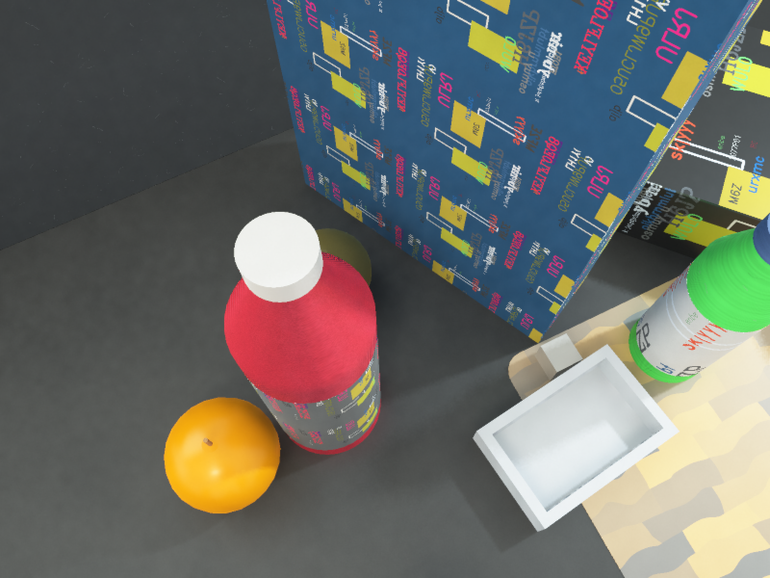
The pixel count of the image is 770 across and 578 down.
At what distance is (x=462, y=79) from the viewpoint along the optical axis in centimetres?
28.4

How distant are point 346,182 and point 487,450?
198 mm

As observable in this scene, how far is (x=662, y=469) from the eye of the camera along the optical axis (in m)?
0.40

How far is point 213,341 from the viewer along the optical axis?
441 millimetres

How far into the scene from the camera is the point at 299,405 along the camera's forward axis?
0.30 metres

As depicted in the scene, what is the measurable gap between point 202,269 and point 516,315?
0.22 m

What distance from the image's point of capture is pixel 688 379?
425mm

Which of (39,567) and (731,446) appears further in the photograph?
(731,446)

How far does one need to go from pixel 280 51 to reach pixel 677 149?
0.26 meters

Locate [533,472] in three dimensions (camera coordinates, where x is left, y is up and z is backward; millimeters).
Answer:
(-91, -113, -400)

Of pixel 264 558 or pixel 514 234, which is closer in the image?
pixel 514 234

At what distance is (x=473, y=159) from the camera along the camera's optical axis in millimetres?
324

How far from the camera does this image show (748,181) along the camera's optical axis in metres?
0.41

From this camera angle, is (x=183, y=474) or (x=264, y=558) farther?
(x=264, y=558)

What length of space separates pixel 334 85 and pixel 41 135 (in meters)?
0.37

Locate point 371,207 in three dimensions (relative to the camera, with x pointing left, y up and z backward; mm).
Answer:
(10, 56, -447)

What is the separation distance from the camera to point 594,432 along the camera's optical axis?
410mm
